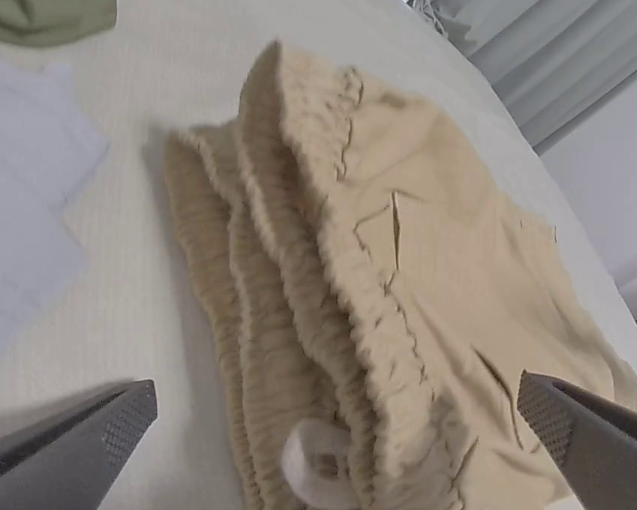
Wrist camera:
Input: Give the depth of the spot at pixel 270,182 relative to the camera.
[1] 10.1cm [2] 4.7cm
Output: [1] 10.1cm
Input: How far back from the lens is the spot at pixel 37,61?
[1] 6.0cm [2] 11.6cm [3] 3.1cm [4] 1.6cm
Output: [2] 11.6cm
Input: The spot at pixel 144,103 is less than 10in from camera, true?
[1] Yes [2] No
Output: [1] Yes
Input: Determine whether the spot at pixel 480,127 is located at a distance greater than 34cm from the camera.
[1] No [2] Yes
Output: [2] Yes
